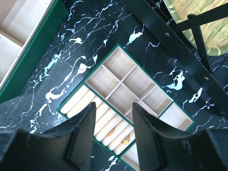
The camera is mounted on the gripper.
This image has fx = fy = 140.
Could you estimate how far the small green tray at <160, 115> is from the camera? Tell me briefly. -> Approximately 26.3 centimeters.
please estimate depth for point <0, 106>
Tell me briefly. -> Somewhere near 24.3 centimeters.
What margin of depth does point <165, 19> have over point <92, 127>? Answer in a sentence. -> It's 13.1 centimeters deeper.
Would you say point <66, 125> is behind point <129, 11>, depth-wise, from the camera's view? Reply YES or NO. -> NO
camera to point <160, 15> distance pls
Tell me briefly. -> Close to 25.1 centimeters.
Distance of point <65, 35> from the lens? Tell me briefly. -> About 23.7 centimeters.
